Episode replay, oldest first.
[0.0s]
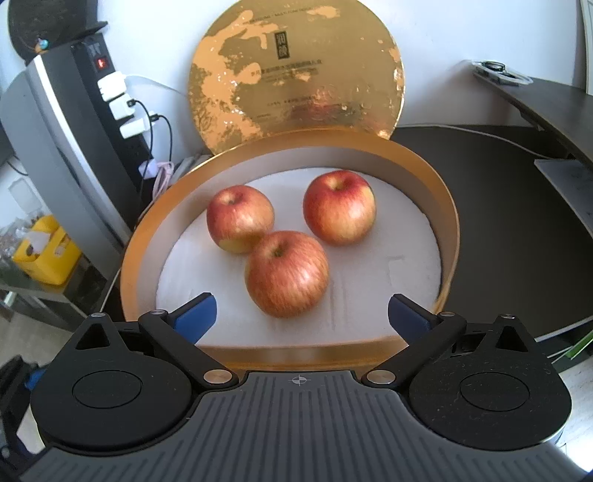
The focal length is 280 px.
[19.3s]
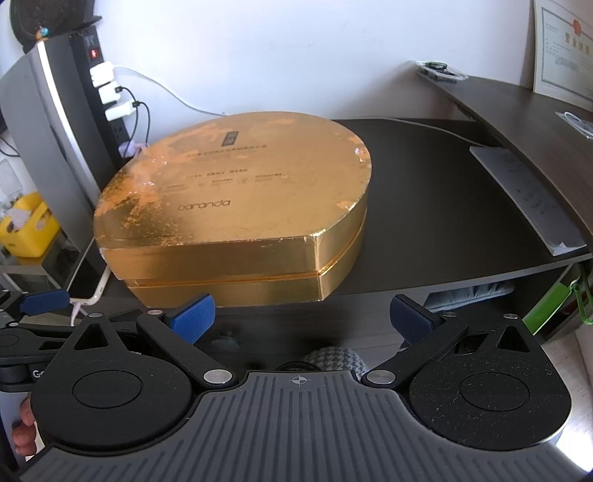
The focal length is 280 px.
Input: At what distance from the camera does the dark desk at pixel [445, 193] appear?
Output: 39.5 centimeters
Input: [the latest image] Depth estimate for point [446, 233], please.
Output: 33.8 centimeters
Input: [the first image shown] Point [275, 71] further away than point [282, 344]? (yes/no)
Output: yes
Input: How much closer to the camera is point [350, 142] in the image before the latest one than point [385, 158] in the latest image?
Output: 9.8 centimeters
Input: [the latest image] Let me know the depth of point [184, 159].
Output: 33.7 centimeters
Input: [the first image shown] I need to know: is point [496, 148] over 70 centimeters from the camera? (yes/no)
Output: no
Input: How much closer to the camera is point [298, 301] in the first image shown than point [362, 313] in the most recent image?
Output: 10.6 centimeters
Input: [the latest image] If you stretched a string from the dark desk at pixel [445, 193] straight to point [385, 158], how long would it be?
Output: 13.2 centimeters
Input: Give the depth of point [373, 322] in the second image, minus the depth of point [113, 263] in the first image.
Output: -20.9 centimeters
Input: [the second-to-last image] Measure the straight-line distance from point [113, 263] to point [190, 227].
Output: 35.0 centimeters
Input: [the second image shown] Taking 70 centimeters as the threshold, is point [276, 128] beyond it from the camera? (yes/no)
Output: no
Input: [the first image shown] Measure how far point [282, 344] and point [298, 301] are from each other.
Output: 5.2 centimeters
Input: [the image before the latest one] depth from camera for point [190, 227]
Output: 39.3 centimeters
